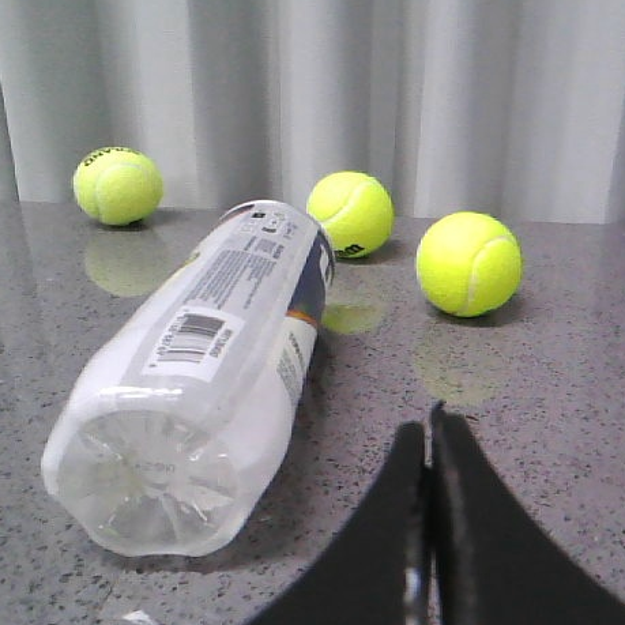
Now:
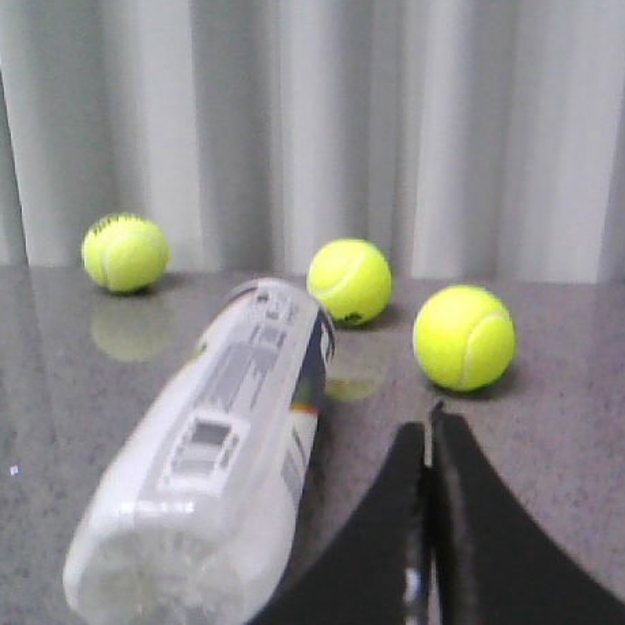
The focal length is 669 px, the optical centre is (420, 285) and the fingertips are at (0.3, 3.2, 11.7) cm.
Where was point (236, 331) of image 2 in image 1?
[230, 241]
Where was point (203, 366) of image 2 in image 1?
[195, 269]
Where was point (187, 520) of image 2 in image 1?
[174, 402]
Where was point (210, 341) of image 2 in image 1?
[203, 250]
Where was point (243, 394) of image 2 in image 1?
[237, 294]
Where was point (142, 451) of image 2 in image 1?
[127, 340]
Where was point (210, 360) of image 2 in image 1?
[203, 263]
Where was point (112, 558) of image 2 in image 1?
[93, 442]
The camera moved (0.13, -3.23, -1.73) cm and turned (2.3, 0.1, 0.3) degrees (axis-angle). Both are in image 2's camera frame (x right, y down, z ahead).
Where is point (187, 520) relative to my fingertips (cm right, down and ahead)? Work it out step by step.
In image 1: (174, 402)
Lens distortion: small
Corrected for the turn = (174, 402) rotated by (-2.3, -0.1, -0.3) degrees = (171, 431)
Disparity in y = 431 − 520 = -89 px
Pixels from centre = 431 − 285 = 146 px
Depth = (focal length × move down − pixels from centre × move ahead) / disparity = (669 × (-3.23) − 146 × (-1.73)) / (-89) = (-2160.87 − (-252.58)) / (-89) = -1908.29 / (-89) = 21.4 cm
Right of the camera = (x − centre x) × depth / focal length = (187 − 420) × 21.4 / 669 = -7.5 cm
Down from the camera = (y − centre y) × depth / focal length = (520 − 285) × 21.4 / 669 = 7.5 cm
Offset = (right, down, depth) − fingertips = (-7.5, 7.5, 21.4) − (0.3, 3.2, 11.7) = (-7.8, 4.3, 9.7) cm
Between the fingers? no
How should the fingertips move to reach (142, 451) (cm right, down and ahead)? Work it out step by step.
In image 1: (127, 340)
Lens distortion: small
Corrected for the turn = (127, 340) rotated by (-2.3, -0.1, -0.3) degrees = (125, 369)
Disparity in y = 369 − 451 = -82 px
Pixels from centre = 369 − 285 = 84 px
Depth = (focal length × move down − pixels from centre × move ahead) / disparity = (669 × (-3.23) − 84 × (-1.73)) / (-82) = (-2160.87 − (-145.32)) / (-82) = -2015.55 / (-82) = 24.6 cm
Right of the camera ≈ -10.1 cm
Down from the camera ≈ 6.0 cm
Offset = (right, down, depth) − fingertips = (-10.1, 6.0, 24.6) − (0.3, 3.2, 11.7) = (-10.4, 2.8, 12.9) cm
Between the fingers? no
